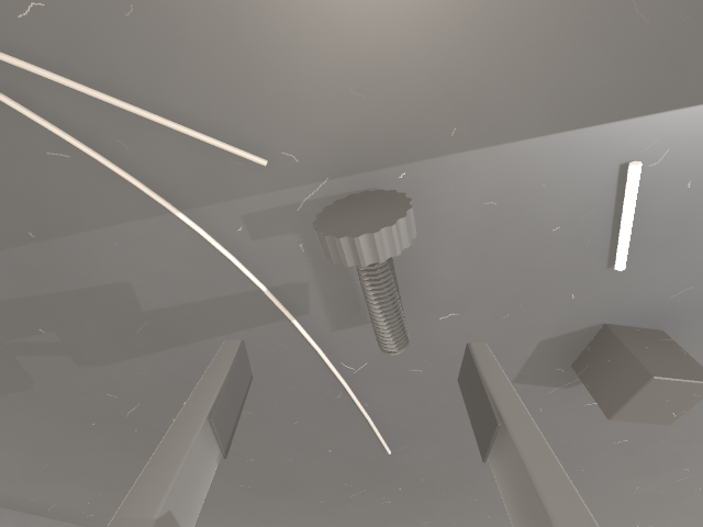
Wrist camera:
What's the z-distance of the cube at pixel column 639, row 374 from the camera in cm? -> 20.2
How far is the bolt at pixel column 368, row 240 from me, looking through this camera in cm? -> 13.9
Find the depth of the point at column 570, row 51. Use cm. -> 14.1
